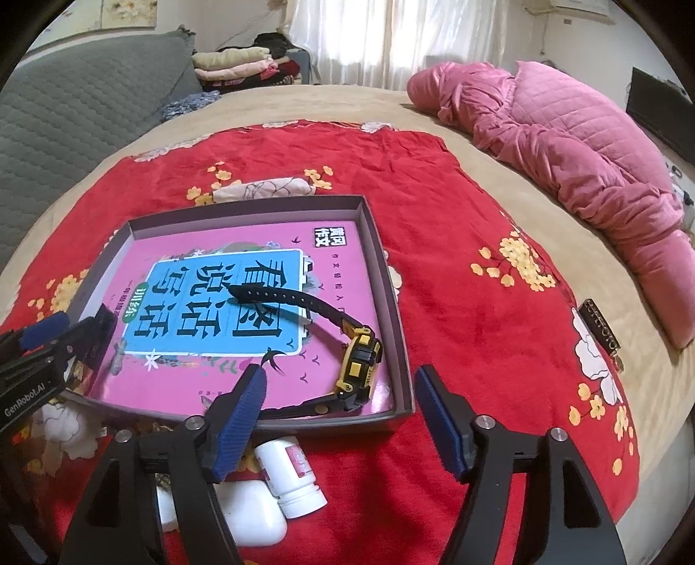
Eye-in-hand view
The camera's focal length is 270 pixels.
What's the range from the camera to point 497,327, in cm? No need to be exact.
21 cm.
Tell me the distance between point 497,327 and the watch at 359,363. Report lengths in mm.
150 mm.
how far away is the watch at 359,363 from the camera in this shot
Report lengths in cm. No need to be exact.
13 cm.
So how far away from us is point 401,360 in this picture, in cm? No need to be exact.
15 cm.
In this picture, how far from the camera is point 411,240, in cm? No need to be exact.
28 cm.
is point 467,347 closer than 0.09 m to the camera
No.
